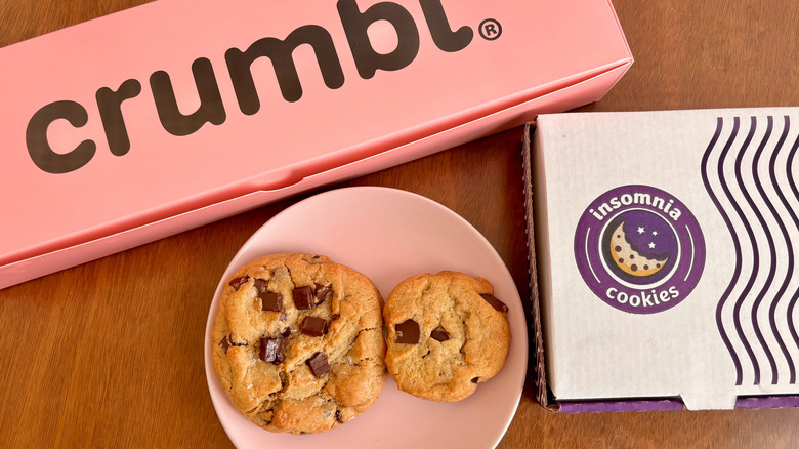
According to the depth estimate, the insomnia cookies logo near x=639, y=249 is sixteen inches from the camera.
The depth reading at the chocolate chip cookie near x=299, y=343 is seventeen inches.
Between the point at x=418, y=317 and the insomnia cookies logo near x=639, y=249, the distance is five inches.
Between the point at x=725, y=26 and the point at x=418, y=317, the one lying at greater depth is the point at x=725, y=26.
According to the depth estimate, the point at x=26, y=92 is seventeen inches from the camera.
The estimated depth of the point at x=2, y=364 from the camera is eighteen inches.
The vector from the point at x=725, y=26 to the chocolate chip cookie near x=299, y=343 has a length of fourteen inches.
